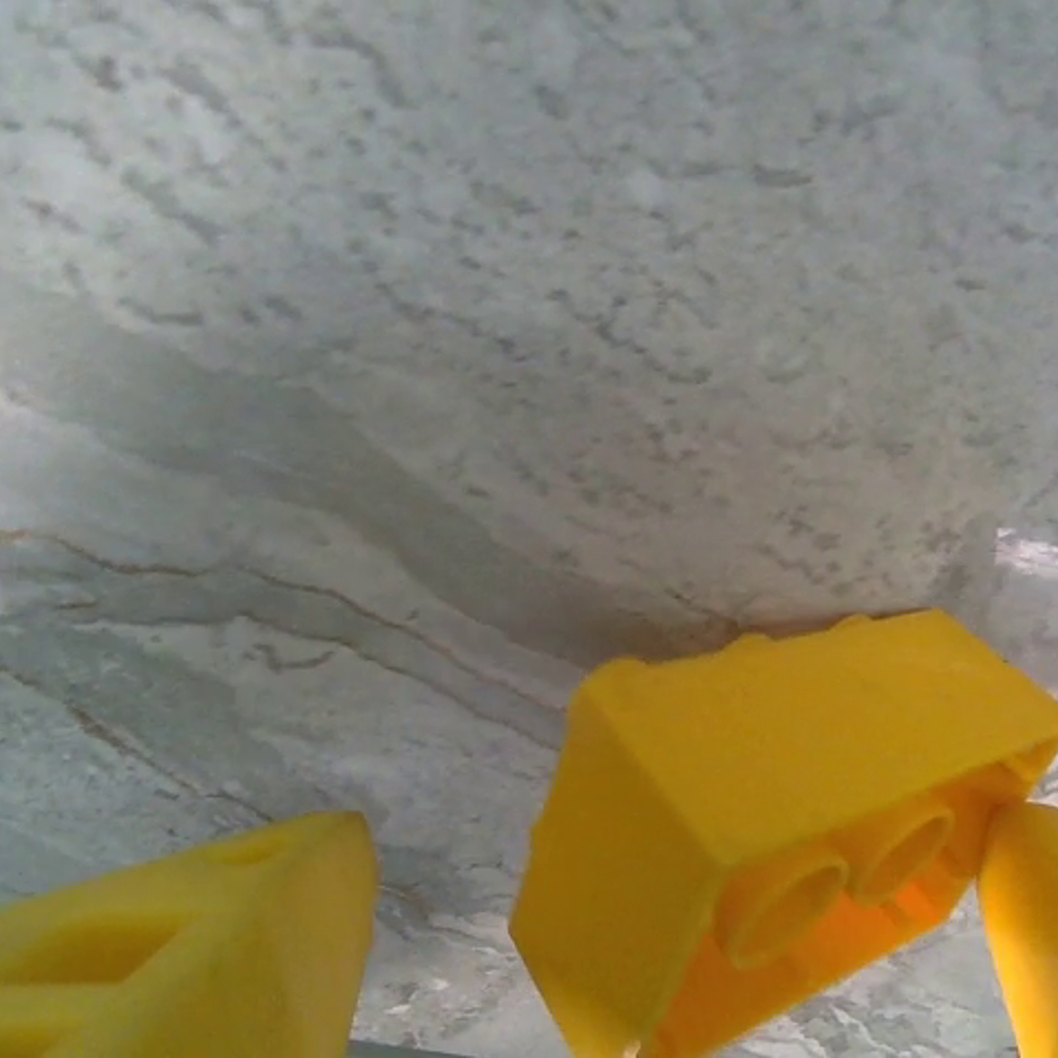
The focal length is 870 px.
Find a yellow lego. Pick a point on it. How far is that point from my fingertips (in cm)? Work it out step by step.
Where the fingertips would meet: at (672, 855), depth ~ 9.3 cm
Yellow lego: at (769, 809), depth ~ 7.3 cm
Forward = object depth - fingertip depth = 7.3 - 9.3 = -2.0 cm
Right of the fingertips ~ 0.8 cm
Down from the fingertips ~ -1.1 cm
Distance = sqrt(forward**2 + right**2 + down**2) = sqrt((-2.0)**2 + 0.8**2 + (-1.1)**2) = 2.4 cm
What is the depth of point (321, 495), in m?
0.091
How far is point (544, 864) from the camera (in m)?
0.087
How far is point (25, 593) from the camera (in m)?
0.094
